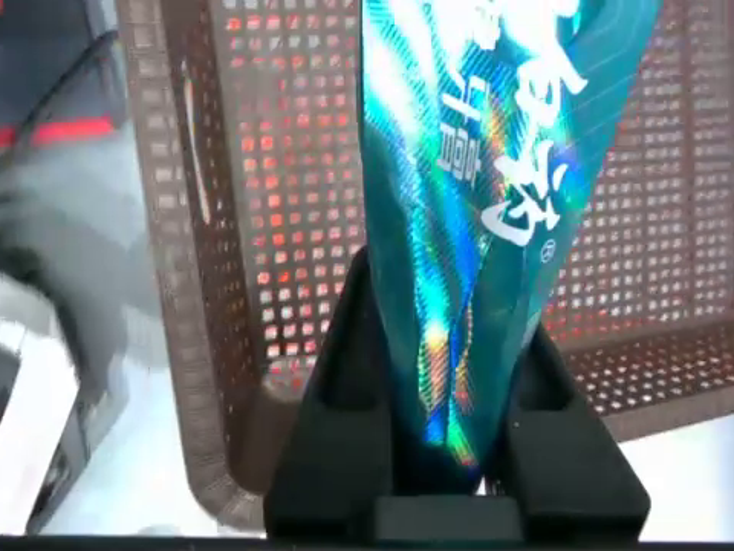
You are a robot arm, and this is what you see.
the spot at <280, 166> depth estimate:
29 centimeters
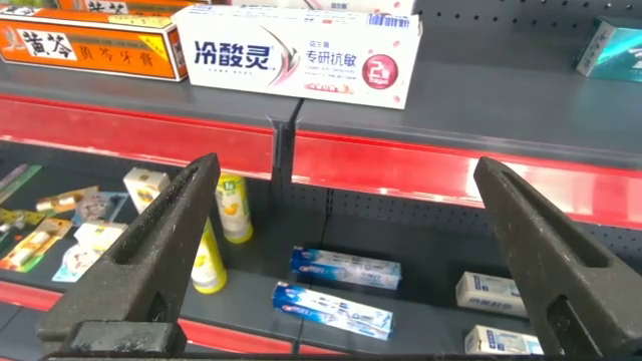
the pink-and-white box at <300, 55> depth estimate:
27 centimeters
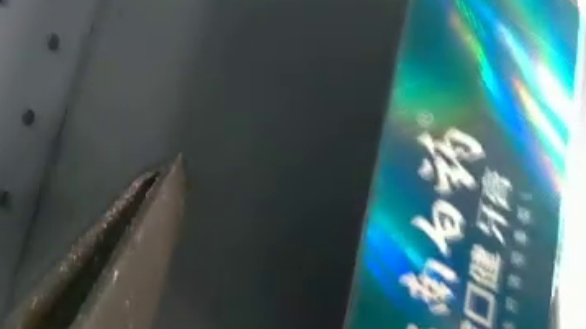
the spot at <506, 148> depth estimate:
10 centimeters
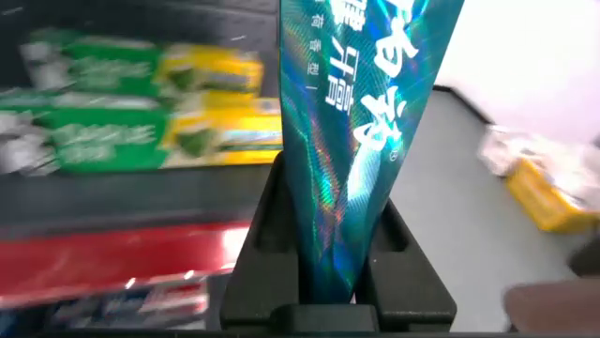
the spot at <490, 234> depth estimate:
152 centimeters
